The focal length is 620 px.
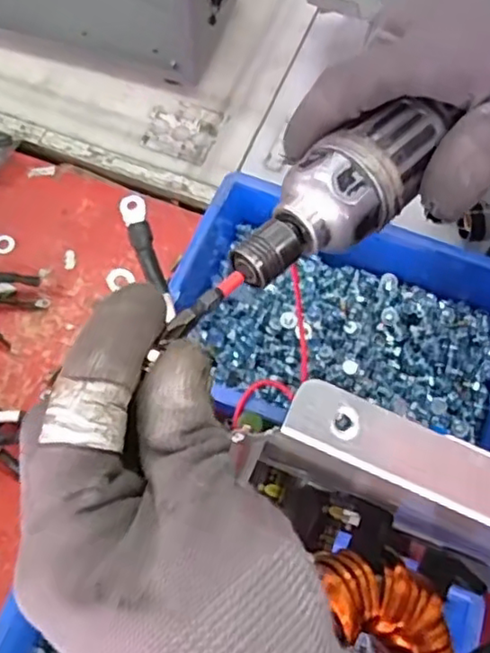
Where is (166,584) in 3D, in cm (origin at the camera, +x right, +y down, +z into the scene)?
(-1.8, 6.1, 16.3)

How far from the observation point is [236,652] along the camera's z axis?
0.163m

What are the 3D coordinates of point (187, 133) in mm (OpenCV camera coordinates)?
(-63, -216, 668)

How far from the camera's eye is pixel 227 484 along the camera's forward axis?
6.95 inches

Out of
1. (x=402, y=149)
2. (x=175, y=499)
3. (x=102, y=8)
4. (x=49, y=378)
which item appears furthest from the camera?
(x=102, y=8)

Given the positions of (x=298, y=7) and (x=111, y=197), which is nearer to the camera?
(x=111, y=197)

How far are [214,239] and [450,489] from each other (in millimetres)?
470

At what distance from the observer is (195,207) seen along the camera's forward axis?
2.110ft

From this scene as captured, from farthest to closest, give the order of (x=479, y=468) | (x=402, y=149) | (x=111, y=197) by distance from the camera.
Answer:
1. (x=111, y=197)
2. (x=402, y=149)
3. (x=479, y=468)

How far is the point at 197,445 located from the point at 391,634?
140 mm

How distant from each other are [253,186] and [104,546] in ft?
1.394

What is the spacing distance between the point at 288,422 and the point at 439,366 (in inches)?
16.89

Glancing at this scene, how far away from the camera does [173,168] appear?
2.129ft

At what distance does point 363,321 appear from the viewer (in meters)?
0.573

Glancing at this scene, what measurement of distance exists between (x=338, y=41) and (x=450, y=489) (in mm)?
700

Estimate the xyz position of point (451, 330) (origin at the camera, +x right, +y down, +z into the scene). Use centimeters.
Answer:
(19.3, 0.1, 56.7)

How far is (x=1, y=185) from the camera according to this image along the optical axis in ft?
2.160

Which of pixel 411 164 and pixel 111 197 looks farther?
pixel 111 197

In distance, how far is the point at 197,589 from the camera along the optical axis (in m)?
0.164

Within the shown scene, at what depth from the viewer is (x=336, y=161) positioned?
0.219 m

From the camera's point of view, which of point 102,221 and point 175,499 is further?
point 102,221

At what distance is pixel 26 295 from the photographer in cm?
61.2

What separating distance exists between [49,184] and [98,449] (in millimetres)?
532
